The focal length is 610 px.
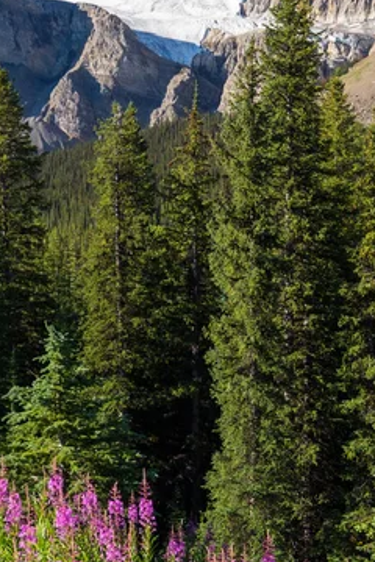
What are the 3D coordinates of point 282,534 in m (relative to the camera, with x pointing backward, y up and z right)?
(-16.69, -6.96, 2.60)

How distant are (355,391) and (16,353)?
39.4 feet

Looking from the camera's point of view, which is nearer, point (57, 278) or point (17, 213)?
point (17, 213)

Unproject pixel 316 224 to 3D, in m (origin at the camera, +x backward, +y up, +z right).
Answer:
(-17.86, 1.67, 3.78)

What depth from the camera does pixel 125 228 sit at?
23883mm

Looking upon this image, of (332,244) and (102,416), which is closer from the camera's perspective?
(102,416)

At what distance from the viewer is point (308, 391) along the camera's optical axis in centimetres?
1746

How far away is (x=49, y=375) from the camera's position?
14185mm

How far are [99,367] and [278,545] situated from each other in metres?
9.85

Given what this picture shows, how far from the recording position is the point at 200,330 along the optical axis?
81.0ft

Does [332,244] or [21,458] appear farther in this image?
[332,244]

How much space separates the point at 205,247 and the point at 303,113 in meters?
8.59

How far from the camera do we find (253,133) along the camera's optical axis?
1773 centimetres

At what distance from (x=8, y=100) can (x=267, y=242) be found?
14.4 metres

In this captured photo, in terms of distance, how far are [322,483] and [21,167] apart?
676 inches

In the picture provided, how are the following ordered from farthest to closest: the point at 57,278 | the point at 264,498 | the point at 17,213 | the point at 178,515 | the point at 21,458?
the point at 57,278 → the point at 17,213 → the point at 178,515 → the point at 264,498 → the point at 21,458

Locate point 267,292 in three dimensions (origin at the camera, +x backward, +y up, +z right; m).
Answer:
(-17.33, -0.33, 2.29)

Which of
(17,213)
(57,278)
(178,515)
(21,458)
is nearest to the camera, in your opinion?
(21,458)

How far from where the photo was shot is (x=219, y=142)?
20948 mm

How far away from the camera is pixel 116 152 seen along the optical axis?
2415 cm

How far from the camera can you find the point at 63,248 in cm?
6939

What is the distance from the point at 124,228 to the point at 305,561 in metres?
13.5

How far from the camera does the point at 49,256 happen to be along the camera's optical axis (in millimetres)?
45187
